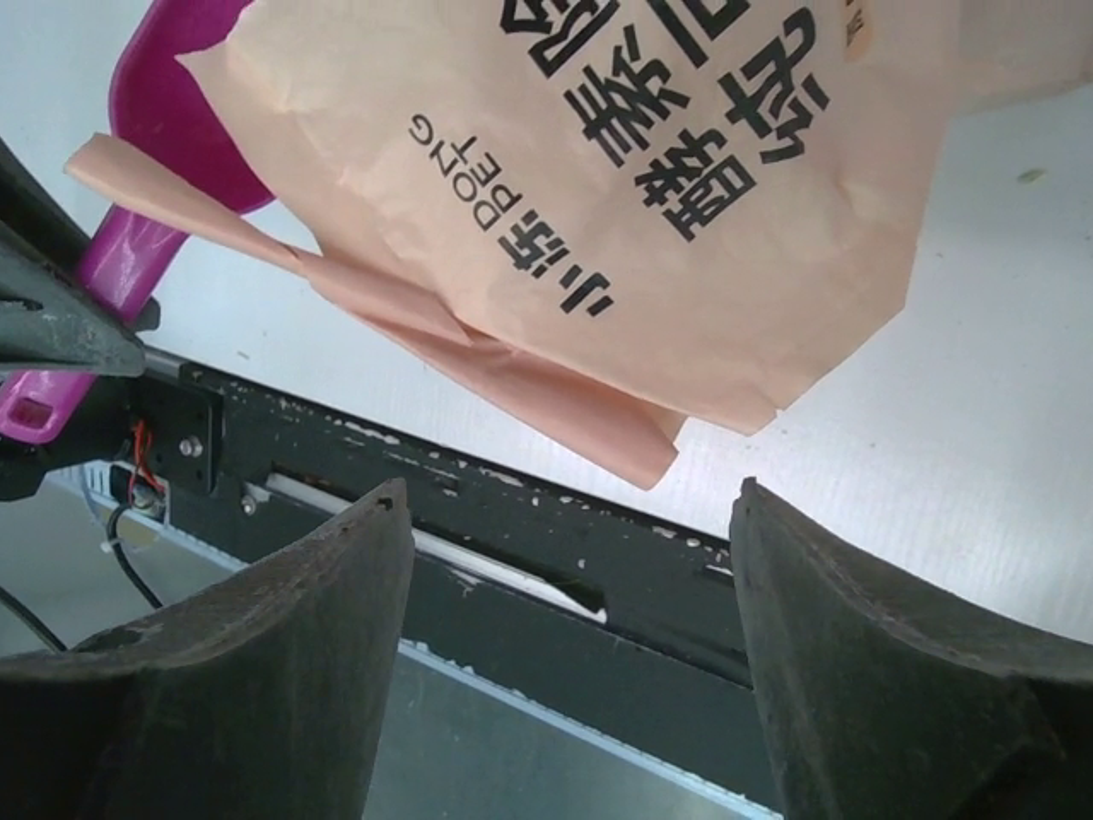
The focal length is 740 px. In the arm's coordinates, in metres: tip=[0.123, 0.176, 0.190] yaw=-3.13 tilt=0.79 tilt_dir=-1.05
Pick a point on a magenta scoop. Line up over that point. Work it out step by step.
Magenta scoop: pixel (164, 120)
Spot straight below the gripper: (766, 362)
Error right in the image ~ -0.159 m
Error up in the image ~ 0.086 m
Image right, in the arm's axes = (cos(yaw), sin(yaw)) = (cos(-3.13), sin(-3.13)) = (-1.000, -0.012)
Image up, in the arm's axes = (-sin(yaw), cos(yaw)) = (0.012, -1.000)
Move = error right * image right + error up * image up = -0.159 * (-1.000, -0.012) + 0.086 * (0.012, -1.000) = (0.160, -0.084) m
Target = tip + move = (0.123, 0.176) + (0.160, -0.084) = (0.283, 0.092) m
Distance to move = sqrt(0.160**2 + (-0.084)**2) = 0.181 m
Lined up already (within 0.02 m)? 0.181 >= 0.02, so no
